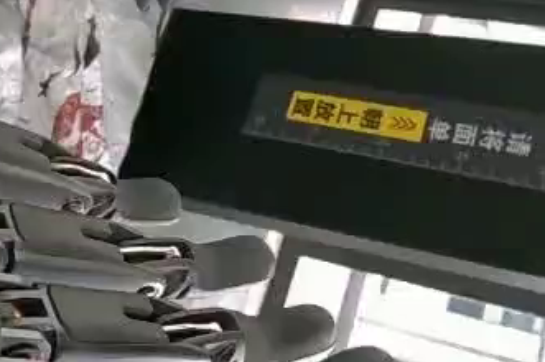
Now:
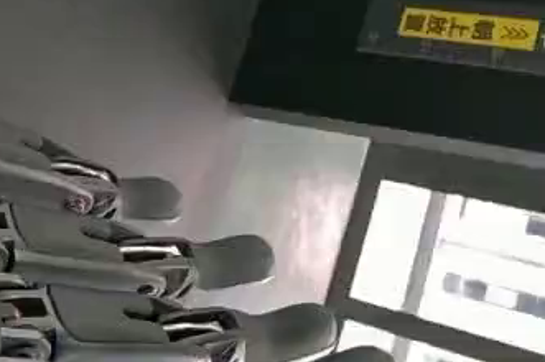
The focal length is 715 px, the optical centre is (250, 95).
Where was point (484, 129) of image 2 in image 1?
[369, 222]
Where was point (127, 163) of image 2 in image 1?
out of view
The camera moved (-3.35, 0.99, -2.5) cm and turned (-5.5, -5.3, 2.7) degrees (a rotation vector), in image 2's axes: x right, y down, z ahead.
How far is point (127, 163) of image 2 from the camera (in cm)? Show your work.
Same point in image 1: out of view, so can't triangulate
Depth ≈ 42.8 cm
